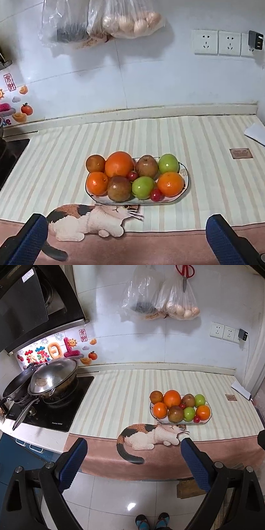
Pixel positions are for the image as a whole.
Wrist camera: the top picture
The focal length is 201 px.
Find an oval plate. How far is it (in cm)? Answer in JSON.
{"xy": [184, 174], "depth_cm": 51.2}
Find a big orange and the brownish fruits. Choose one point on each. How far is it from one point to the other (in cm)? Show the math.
Big orange: at (119, 163), depth ≈ 50.7 cm
Brownish fruits: at (119, 188), depth ≈ 45.9 cm
Offset across the image ≈ 5.6 cm
Depth offset = 50.7 - 45.9 = 4.8 cm
Total distance = sqrt(offset across the image^2 + depth offset^2) = sqrt(5.6^2 + 4.8^2) = 7.4 cm
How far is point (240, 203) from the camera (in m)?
0.438
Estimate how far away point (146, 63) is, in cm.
63.2
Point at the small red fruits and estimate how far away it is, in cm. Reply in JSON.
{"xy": [155, 195], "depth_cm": 46.0}
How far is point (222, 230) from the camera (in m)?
0.095
